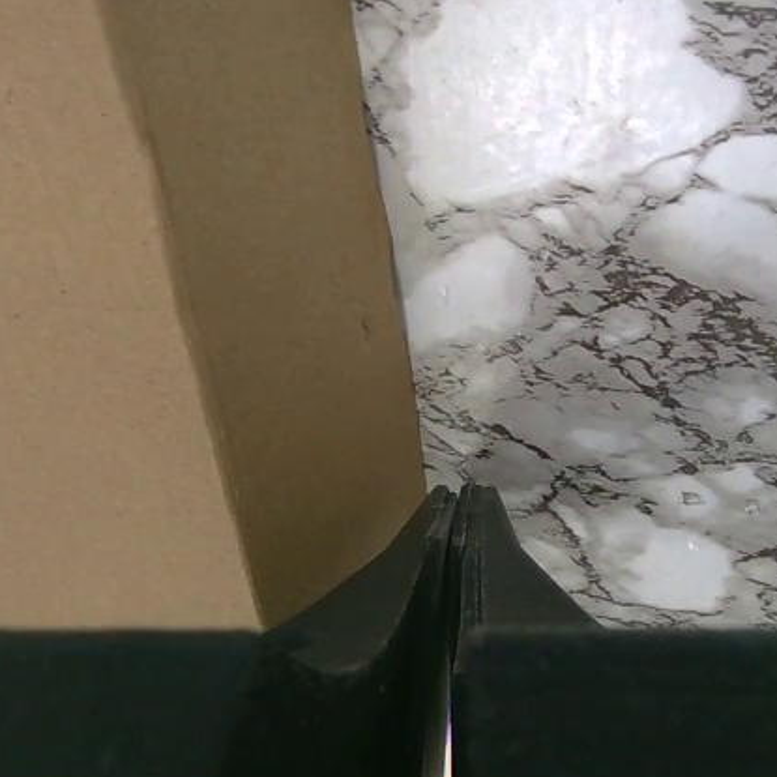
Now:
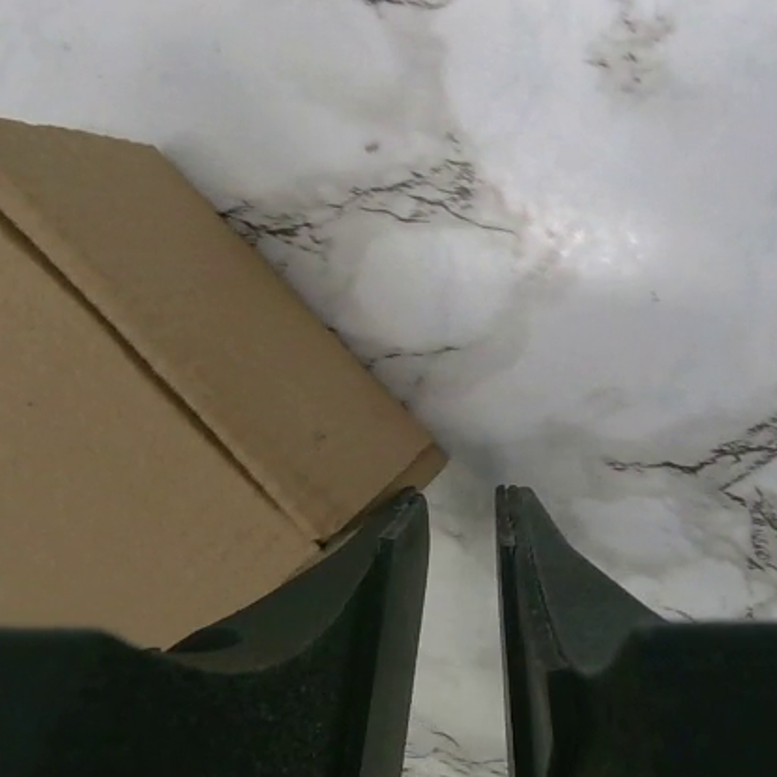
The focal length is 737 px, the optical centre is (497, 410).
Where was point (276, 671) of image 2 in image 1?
on the gripper
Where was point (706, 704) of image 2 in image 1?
on the gripper
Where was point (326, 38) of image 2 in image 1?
out of view
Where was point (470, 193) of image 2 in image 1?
out of view
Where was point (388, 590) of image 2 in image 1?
on the gripper
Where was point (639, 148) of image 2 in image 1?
out of view
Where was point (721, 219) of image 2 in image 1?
out of view
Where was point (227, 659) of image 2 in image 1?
on the gripper
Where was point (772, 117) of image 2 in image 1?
out of view
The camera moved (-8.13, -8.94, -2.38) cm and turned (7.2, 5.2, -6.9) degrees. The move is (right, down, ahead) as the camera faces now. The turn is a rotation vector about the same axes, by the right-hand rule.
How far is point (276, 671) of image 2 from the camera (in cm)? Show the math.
Same point in image 1: it moves with the camera, so can't triangulate
Estimated depth: about 5.5 cm
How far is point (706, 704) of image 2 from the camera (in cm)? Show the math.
Same point in image 1: it moves with the camera, so can't triangulate
Estimated depth: about 3.1 cm
